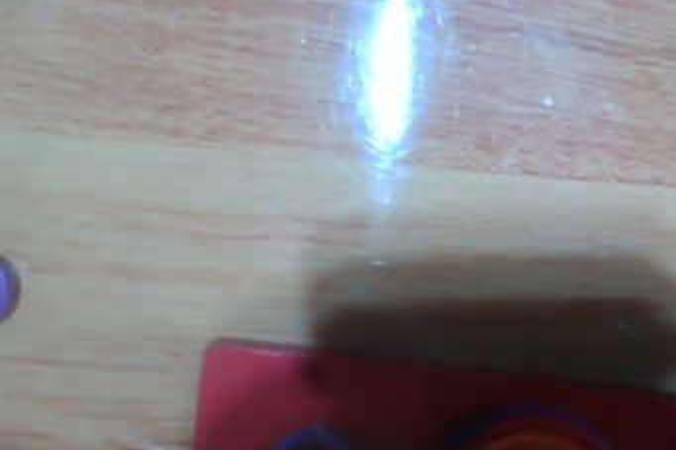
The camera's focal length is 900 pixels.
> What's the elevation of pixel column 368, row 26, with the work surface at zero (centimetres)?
About 0.0 cm
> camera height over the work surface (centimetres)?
About 24.4 cm
